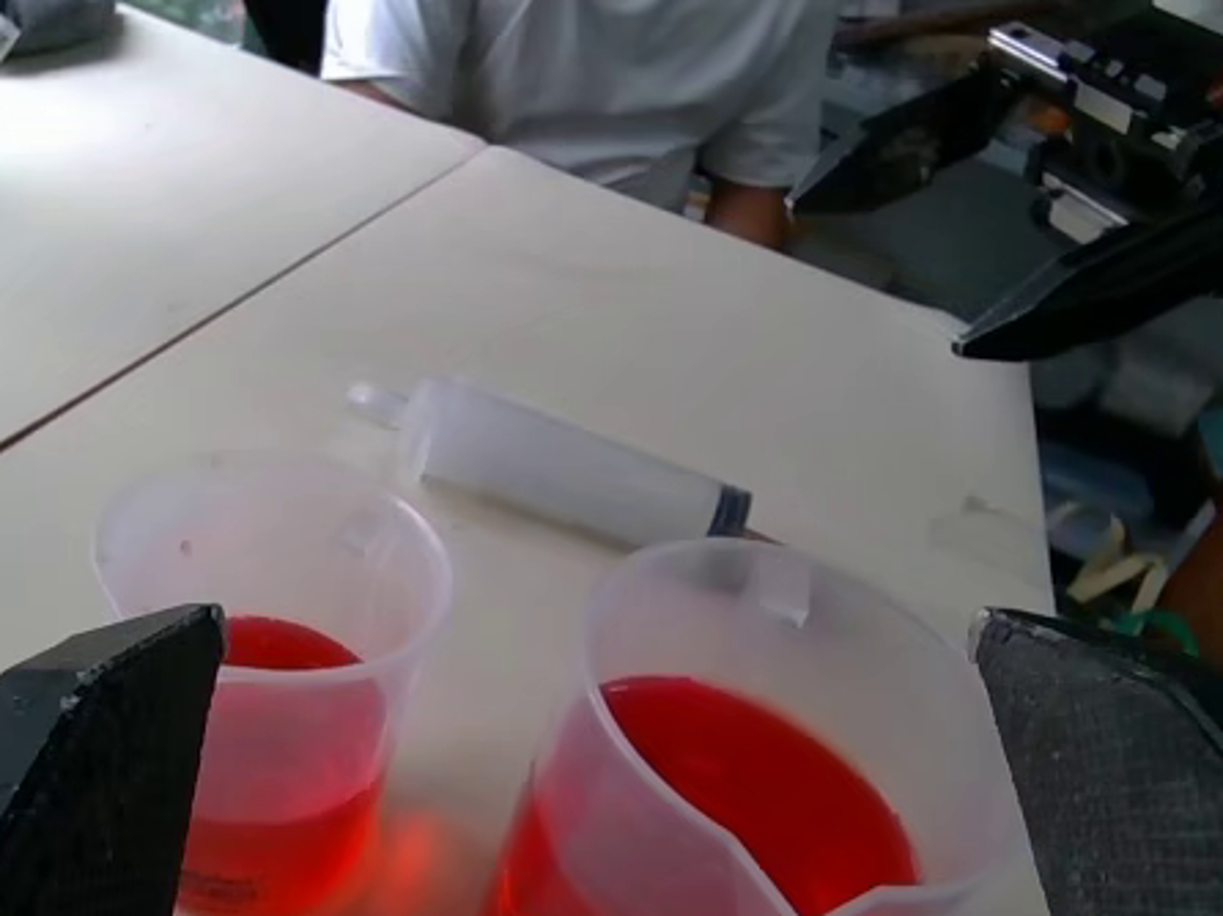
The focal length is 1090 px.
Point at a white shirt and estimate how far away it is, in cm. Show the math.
Pixel: (579, 28)
Edge pixels: (324, 56), (824, 56)
Apparent size = 824 − 324 = 500 px
Real size ≈ 48.1 cm
Depth = focal length × real size ÷ apparent size = 1090 × 48.1 ÷ 500 = 104.9 cm
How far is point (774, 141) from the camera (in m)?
1.090
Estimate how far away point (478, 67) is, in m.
0.984
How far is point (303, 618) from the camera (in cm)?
27.7
